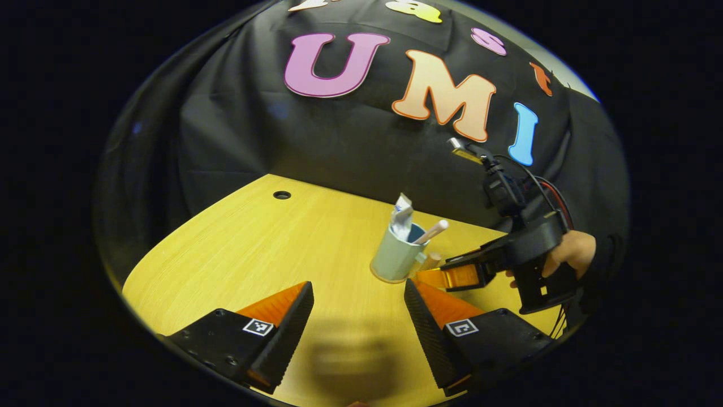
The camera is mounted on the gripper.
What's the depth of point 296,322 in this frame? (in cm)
8.8 cm.
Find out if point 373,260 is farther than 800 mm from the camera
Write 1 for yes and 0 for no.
0
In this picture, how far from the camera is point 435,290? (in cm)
12.1 cm.
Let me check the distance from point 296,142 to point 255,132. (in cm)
16.2 cm.
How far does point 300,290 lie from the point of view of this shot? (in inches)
4.7 in.
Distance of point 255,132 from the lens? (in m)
0.496 m.
